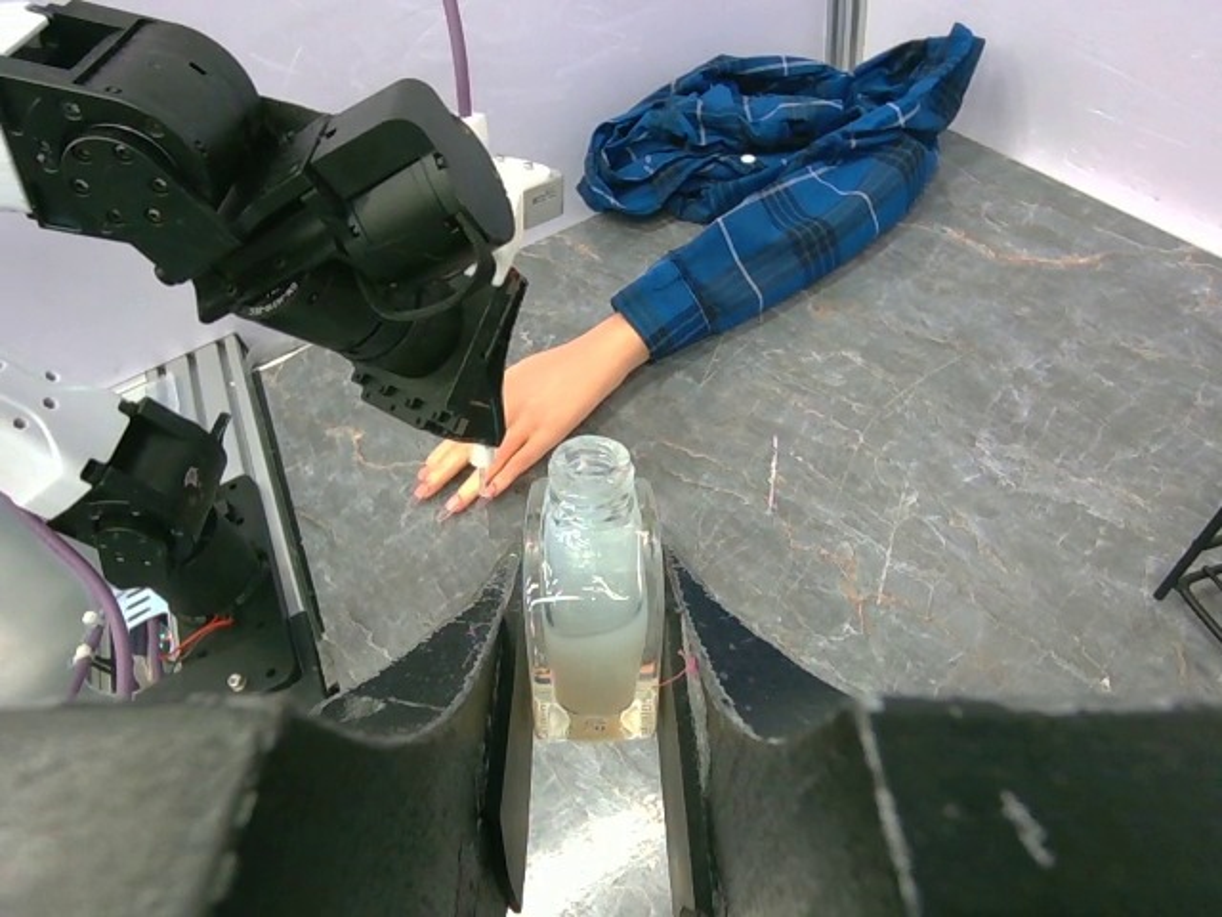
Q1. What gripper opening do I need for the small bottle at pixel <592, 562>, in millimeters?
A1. 21 millimeters

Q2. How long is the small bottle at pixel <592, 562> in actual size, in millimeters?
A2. 46 millimeters

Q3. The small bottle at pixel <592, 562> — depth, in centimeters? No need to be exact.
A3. 11 centimeters

